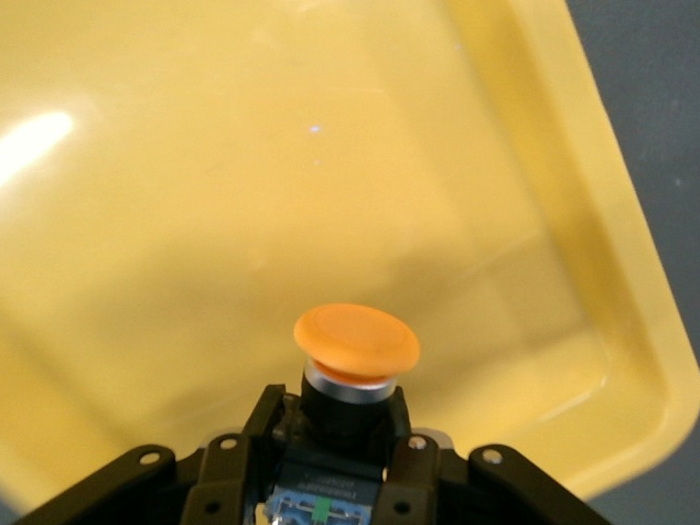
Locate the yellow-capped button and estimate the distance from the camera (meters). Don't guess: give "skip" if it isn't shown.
<355, 342>, 0.121m
